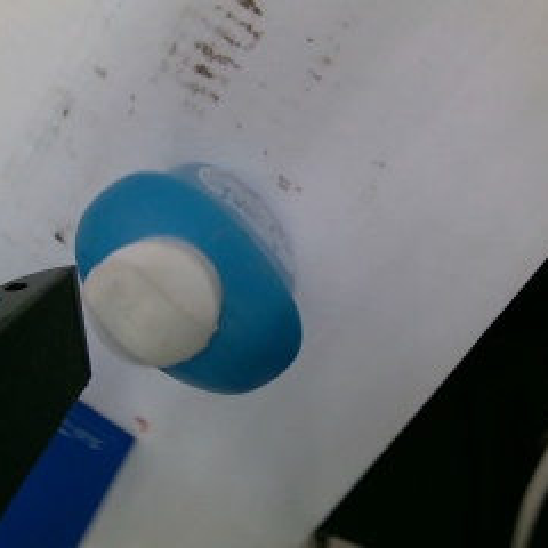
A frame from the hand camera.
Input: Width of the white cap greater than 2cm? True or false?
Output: true
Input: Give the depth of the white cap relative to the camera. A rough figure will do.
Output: 12cm
